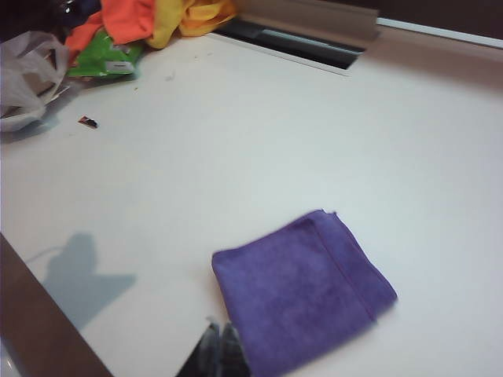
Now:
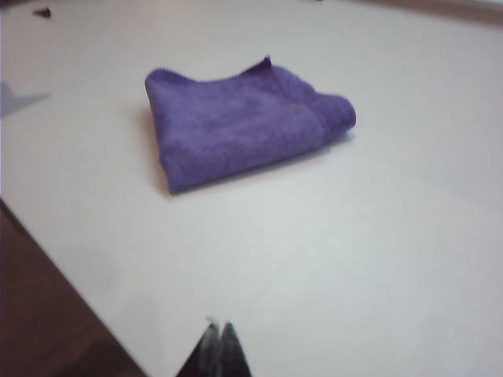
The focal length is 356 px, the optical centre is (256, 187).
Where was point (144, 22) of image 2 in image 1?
[183, 130]
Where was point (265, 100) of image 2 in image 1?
[313, 262]
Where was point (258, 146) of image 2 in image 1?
[318, 344]
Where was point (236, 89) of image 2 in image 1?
[286, 248]
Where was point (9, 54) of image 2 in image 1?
[78, 195]
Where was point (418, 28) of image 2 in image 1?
[448, 115]
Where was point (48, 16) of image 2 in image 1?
[94, 125]
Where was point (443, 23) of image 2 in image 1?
[474, 101]
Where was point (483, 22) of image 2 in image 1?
out of view
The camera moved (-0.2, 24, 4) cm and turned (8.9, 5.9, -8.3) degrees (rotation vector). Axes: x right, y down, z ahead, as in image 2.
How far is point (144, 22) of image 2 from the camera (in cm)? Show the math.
In image 1: (183, 130)
Lens distortion: small
With the camera's turn undone = (183, 130) rotated by (-8.9, -5.9, 8.3) degrees = (151, 172)
Disparity in y = 172 - 22 = 150 px
Pixels from centre = 172 - 187 = -15 px
Depth = (focal length * move down - pixels from centre * move ahead) / disparity = (356 * 24 - (-15) * 4) / 150 = (8544 - (-60)) / 150 = 8604 / 150 = 57.4 cm
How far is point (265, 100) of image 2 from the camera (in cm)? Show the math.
In image 1: (313, 262)
Lens distortion: small
With the camera's turn undone = (313, 262) rotated by (-8.9, -5.9, 8.3) degrees = (262, 326)
Disparity in y = 326 - 100 = 226 px
Pixels from centre = 326 - 187 = 139 px
Depth = (focal length * move down - pixels from centre * move ahead) / disparity = (356 * 24 - 139 * 4) / 226 = (8544 - 556) / 226 = 7988 / 226 = 35.3 cm
